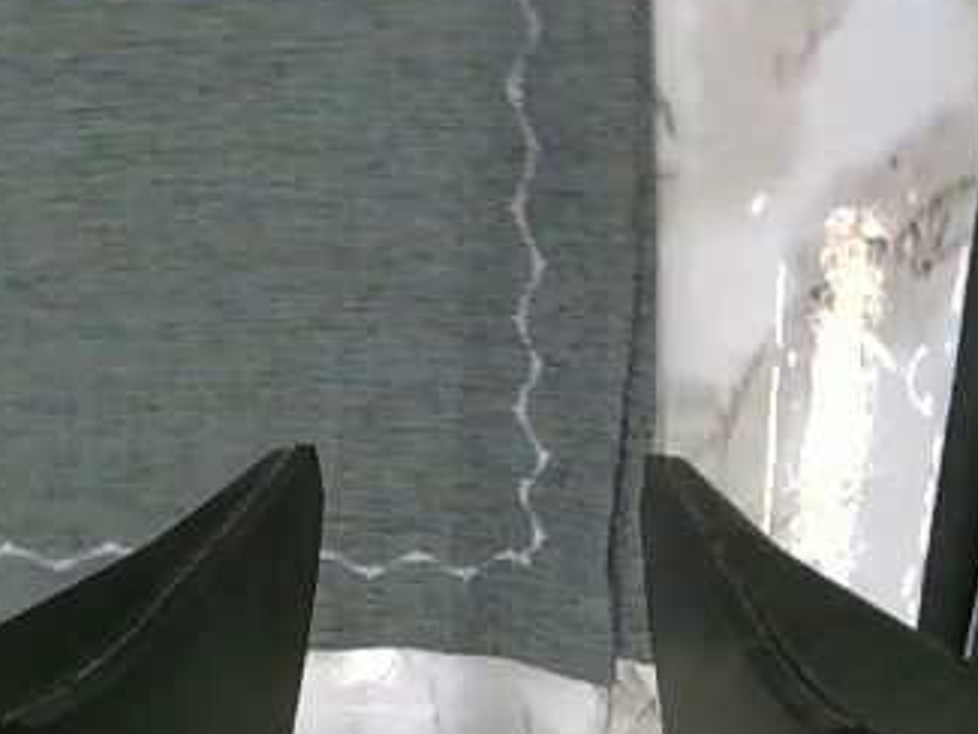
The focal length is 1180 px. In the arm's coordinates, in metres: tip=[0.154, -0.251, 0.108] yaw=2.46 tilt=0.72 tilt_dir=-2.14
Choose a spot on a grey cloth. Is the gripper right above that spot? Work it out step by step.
Grey cloth: at (46, 34)
Spot straight below the gripper: (530, 356)
Error right in the image: about -0.098 m
Error up in the image: about 0.065 m
Image right, in the arm's axes = (cos(yaw), sin(yaw)) = (cos(2.46), sin(2.46)) = (-0.777, 0.630)
Image up, in the arm's axes = (-sin(yaw), cos(yaw)) = (-0.630, -0.777)
Move = error right * image right + error up * image up = -0.098 * (-0.777, 0.630) + 0.065 * (-0.630, -0.777) = (0.035, -0.112) m
New position = tip + move = (0.154, -0.251) + (0.035, -0.112) = (0.189, -0.363) m
Distance to move = sqrt(0.035^2 + (-0.112)^2) = 0.117 m
Lined up (within 0.02 m)? 0.117 >= 0.02, so no
